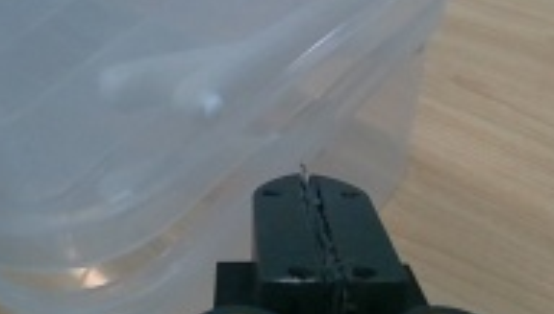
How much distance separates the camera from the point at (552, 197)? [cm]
Approximately 28 cm.
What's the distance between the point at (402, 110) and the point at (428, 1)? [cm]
Approximately 6 cm.
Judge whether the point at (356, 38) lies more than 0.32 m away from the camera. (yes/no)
No
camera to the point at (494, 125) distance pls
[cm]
It's roughly 31 cm from the lens.
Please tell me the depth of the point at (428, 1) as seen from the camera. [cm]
I'd estimate 21 cm.
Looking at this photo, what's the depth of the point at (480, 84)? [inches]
Approximately 13 in.
